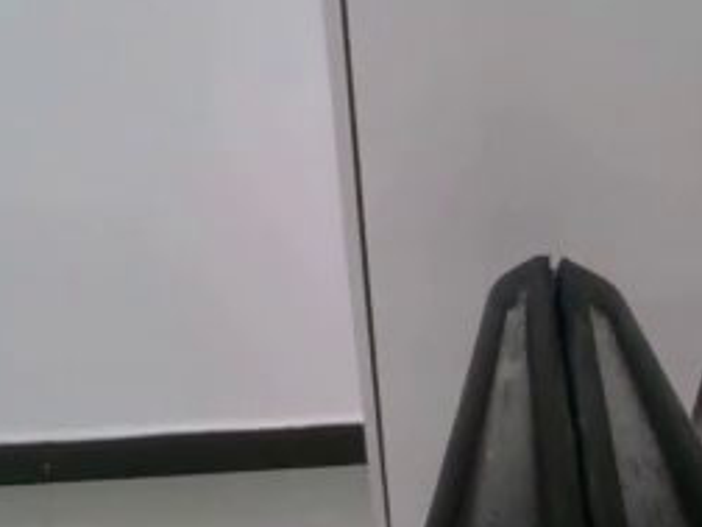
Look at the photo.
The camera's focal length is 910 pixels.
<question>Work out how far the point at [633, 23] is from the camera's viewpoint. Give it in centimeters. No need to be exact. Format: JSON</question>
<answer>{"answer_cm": 46}</answer>
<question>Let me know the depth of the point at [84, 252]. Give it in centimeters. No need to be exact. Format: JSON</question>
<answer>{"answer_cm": 91}</answer>
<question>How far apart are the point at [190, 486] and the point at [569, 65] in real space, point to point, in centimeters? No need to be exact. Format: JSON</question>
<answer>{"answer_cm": 78}</answer>
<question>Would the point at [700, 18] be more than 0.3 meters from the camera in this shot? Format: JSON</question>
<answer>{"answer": true}</answer>
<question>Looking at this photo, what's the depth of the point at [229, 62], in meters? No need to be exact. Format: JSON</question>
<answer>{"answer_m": 0.78}</answer>
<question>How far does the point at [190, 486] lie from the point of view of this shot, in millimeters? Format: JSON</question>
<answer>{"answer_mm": 1092}</answer>
